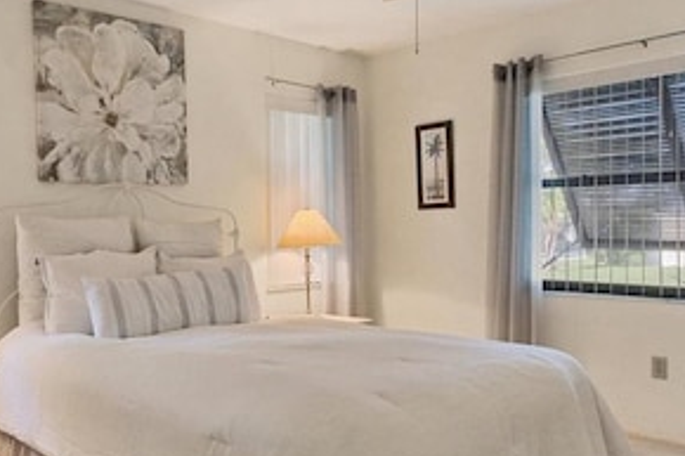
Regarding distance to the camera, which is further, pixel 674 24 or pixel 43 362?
pixel 674 24

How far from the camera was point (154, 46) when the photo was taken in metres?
3.97

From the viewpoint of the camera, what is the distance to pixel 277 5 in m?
4.13

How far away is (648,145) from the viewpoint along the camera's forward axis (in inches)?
168

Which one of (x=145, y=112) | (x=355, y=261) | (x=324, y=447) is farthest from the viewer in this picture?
(x=355, y=261)

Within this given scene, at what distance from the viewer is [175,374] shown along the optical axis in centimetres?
222

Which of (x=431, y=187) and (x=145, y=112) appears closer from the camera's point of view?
(x=145, y=112)

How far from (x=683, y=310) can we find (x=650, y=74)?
134 cm

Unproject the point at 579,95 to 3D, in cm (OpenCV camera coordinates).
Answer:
(141, -81, 451)

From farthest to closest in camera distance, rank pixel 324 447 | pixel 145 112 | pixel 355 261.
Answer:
pixel 355 261 → pixel 145 112 → pixel 324 447

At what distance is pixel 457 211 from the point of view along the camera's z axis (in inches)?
196

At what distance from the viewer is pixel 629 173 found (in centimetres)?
434

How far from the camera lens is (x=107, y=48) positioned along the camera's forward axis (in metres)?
3.71

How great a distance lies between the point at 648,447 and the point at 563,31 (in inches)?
97.6

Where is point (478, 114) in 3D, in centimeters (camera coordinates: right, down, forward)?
(88, -77, 488)

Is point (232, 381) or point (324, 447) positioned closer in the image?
point (324, 447)

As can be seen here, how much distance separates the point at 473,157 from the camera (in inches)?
193

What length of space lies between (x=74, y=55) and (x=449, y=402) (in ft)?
9.00

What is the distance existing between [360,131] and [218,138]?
1281 mm

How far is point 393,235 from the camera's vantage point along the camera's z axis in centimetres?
536

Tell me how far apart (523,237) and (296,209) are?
151 centimetres

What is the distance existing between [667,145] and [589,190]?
487 millimetres

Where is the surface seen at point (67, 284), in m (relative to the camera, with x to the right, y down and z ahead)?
(-1.26, 0.26, 2.94)
